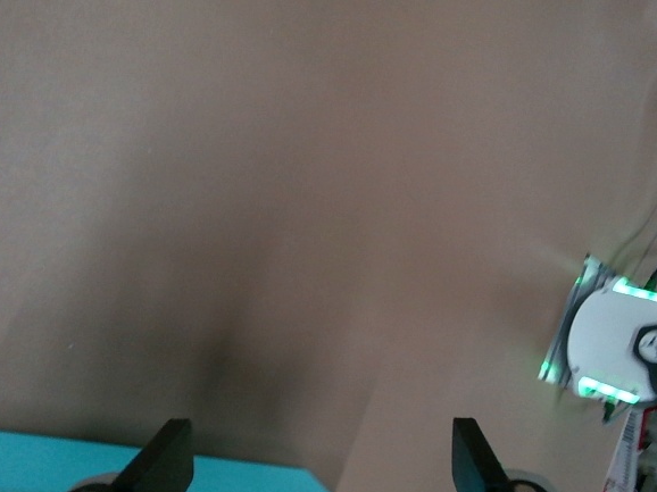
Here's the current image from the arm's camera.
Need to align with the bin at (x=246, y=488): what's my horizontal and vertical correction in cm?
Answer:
7.8 centimetres to the left, 14.7 centimetres down.
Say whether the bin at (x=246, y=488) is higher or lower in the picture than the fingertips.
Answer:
Lower.
